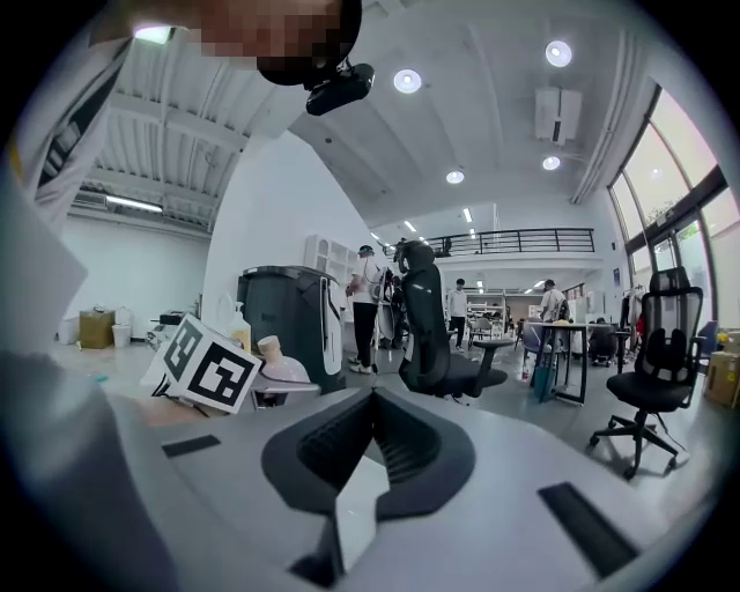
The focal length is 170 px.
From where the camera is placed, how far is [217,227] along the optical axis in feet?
3.635

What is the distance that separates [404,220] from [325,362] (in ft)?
21.915

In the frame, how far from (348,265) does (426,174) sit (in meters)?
4.880

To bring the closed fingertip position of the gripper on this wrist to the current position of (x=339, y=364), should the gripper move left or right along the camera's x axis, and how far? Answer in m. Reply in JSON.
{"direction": "left", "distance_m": 0.277}

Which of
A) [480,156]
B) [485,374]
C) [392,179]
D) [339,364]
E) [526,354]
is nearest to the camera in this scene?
[485,374]

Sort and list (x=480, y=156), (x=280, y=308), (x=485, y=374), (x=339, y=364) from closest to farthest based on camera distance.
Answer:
1. (x=485, y=374)
2. (x=280, y=308)
3. (x=339, y=364)
4. (x=480, y=156)

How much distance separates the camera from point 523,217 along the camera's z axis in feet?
13.900

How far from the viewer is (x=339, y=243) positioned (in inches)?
111.47

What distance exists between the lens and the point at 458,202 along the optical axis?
5192 millimetres

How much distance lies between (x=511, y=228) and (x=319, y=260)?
5.844m

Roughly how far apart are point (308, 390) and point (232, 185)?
1.899m

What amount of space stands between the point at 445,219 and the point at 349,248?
4.900m

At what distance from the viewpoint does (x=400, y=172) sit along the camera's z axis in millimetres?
5279

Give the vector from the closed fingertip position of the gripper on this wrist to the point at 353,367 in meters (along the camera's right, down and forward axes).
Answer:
(-0.241, 0.794, 2.010)

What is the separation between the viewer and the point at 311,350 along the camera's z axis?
1134mm

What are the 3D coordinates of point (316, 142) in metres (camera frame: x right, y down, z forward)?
(-1.647, -4.571, 3.938)

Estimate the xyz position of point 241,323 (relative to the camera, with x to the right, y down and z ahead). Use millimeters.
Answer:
(-525, 93, 599)

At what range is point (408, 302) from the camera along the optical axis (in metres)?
1.076

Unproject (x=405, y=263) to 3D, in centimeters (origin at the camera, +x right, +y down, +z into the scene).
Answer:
(18.4, -21.0, 97.2)

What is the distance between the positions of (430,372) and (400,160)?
634.7 centimetres

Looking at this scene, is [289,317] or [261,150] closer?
[289,317]

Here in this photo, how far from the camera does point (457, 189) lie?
5.061 m

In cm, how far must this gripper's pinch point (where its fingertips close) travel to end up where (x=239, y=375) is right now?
12.8

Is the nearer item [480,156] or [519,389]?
[519,389]

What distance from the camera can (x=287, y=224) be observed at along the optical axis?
2.063 meters

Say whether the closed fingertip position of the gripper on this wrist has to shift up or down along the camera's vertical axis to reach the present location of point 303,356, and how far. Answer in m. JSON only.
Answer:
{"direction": "down", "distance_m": 0.323}

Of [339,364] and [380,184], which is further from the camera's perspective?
[380,184]
